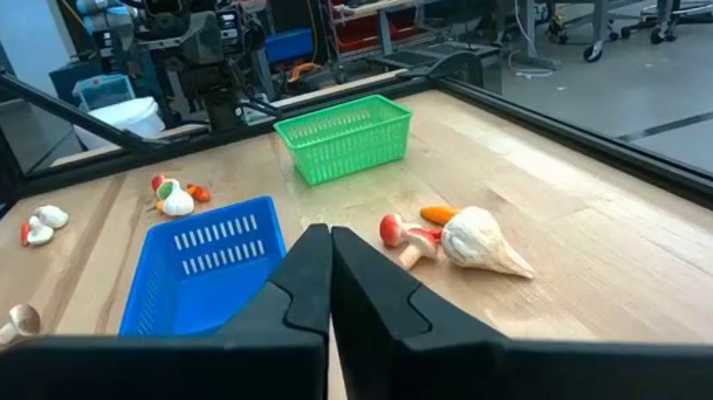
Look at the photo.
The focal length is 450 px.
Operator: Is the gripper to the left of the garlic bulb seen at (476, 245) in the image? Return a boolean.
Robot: True
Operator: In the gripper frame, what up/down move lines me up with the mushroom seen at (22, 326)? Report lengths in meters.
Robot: 0.202 meters down.
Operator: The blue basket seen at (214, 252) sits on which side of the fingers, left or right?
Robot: Left.
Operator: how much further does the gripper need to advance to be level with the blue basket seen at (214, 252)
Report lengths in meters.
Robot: 0.255 meters.
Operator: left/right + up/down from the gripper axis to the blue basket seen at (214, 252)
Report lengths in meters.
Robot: 0.080 meters to the left and 0.158 meters down.
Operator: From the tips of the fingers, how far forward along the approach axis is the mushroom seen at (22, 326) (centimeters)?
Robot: 20.8 centimeters.
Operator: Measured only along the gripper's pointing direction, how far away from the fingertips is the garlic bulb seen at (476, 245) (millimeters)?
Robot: 186 millimeters.
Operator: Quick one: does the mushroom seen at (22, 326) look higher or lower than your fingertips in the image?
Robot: Lower.
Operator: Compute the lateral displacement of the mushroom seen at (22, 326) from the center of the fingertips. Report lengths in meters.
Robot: 0.239 meters to the left.
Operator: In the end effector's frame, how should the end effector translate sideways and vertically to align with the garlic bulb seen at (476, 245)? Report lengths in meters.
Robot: 0.123 meters to the right and 0.110 meters down.
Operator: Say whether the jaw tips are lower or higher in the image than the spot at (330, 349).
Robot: Higher.
